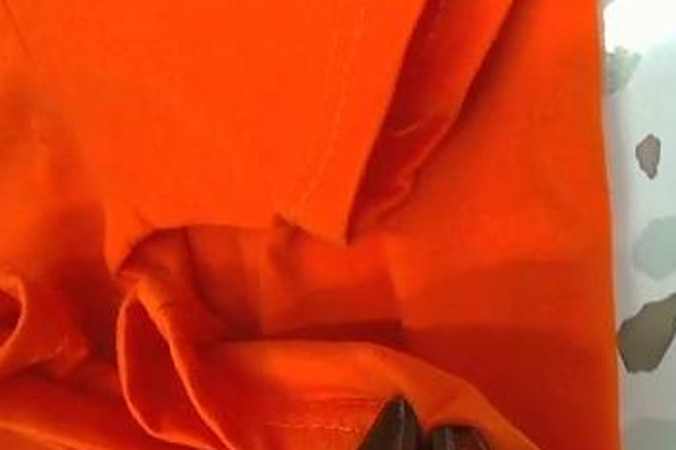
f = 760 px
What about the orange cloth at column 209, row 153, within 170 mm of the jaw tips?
yes
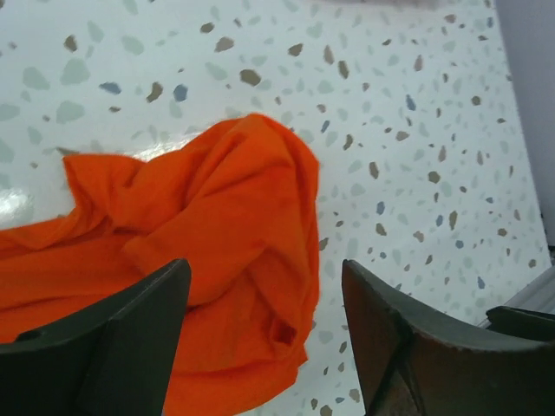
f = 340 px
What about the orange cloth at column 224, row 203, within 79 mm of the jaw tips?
no
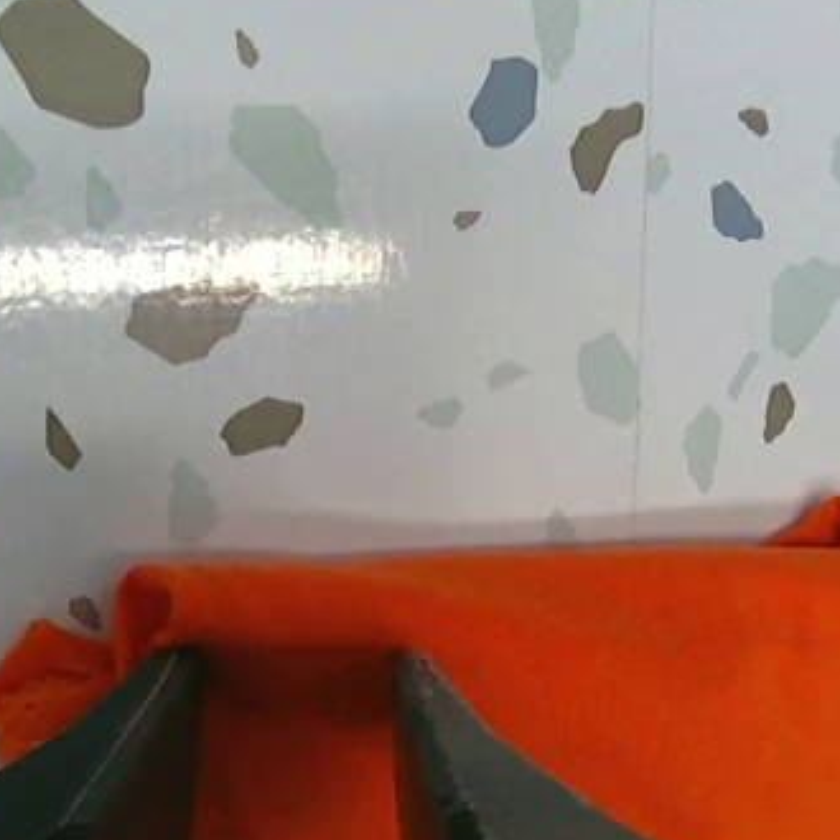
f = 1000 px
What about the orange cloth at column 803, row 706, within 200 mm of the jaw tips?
yes
